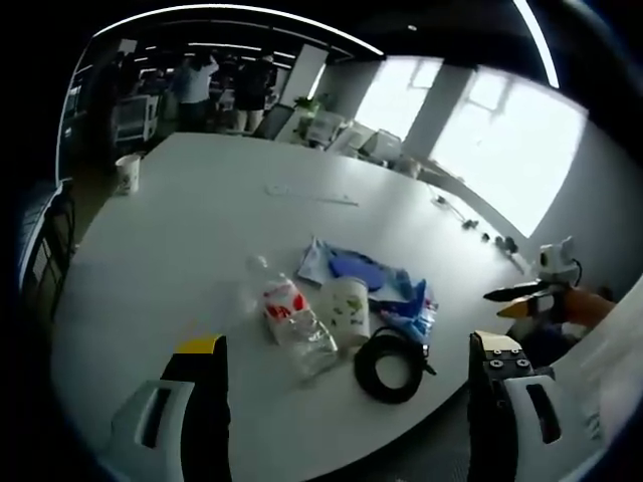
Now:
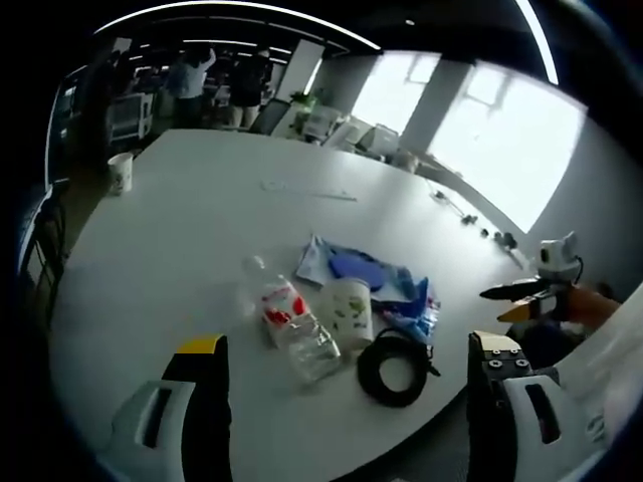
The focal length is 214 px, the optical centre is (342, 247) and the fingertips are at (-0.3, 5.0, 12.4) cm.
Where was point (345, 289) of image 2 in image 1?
[343, 288]
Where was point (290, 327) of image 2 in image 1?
[289, 322]
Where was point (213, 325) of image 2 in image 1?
[214, 324]
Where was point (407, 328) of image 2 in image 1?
[403, 327]
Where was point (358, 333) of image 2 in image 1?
[354, 330]
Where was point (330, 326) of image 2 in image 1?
[328, 323]
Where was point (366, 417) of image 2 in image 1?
[362, 413]
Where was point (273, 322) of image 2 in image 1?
[274, 317]
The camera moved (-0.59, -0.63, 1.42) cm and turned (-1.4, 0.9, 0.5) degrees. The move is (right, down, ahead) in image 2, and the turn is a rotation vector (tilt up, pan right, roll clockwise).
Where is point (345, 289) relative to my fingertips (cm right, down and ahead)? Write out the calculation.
In image 1: (343, 288)
Lens distortion: small
Without the rotation = (343, 288) rotated by (1.4, -0.9, -0.5) degrees = (340, 283)
Shift in y = 283 - 289 = -6 px, too small to triangulate
Depth by eye: about 26.8 cm
Right of the camera = (x - centre x) * depth / focal length = (345 - 342) * 26.8 / 214 = 0.4 cm
Down from the camera = (y - centre y) * depth / focal length = (289 - 247) * 26.8 / 214 = 5.3 cm
From the fingertips = (right, down, depth) - fingertips = (0.4, 5.3, 26.8) - (-0.3, 5.0, 12.4) = (0.7, 0.3, 14.4) cm
Between the fingers? no
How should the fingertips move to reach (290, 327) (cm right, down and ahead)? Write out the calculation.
In image 1: (289, 322)
Lens distortion: too large to triangulate
Depth by eye: about 21.1 cm
Right of the camera: about -5.5 cm
Down from the camera: about 8.5 cm
From the fingertips = (right, down, depth) - fingertips = (-5.5, 8.5, 21.1) - (-0.3, 5.0, 12.4) = (-5.2, 3.5, 8.7) cm
Between the fingers? no
